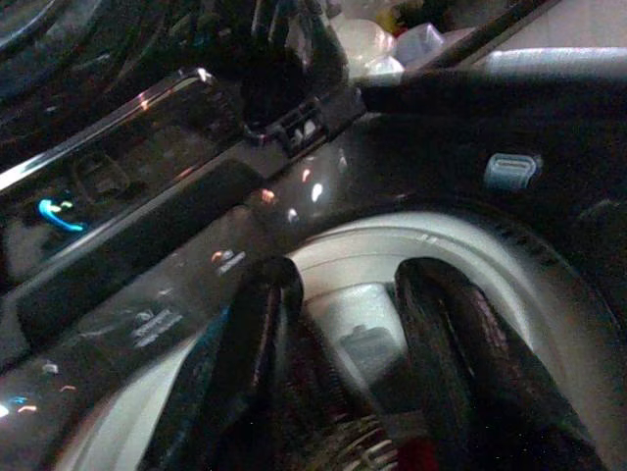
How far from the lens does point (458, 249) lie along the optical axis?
1.160 feet

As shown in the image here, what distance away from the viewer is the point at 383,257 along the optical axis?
453 mm

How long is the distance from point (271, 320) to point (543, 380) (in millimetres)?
46

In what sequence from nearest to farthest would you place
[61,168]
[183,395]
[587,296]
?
1. [183,395]
2. [587,296]
3. [61,168]

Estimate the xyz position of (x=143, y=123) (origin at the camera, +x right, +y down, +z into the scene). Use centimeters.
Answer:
(-16.2, -10.3, 36.5)

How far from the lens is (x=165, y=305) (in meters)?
0.41

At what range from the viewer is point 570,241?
26.2 centimetres

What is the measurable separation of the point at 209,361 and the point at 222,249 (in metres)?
0.36

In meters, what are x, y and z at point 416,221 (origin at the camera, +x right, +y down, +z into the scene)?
(0.098, -0.014, 0.403)

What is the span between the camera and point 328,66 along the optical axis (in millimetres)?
411

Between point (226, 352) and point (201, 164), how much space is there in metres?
0.35

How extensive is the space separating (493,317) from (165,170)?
0.37 m

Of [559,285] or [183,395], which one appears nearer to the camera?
[183,395]

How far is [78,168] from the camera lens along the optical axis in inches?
14.02

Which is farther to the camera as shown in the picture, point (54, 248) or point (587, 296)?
point (54, 248)

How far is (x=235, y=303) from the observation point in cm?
8.0

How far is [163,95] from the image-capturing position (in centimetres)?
36.5

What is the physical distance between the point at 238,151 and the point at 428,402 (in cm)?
36.5

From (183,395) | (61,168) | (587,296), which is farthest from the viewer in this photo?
(61,168)

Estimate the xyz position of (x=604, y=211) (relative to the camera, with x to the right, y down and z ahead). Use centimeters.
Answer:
(17.1, -1.4, 23.8)

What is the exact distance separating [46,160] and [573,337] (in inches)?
16.73

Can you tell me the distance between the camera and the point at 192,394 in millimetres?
64

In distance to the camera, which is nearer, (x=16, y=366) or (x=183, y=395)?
(x=183, y=395)
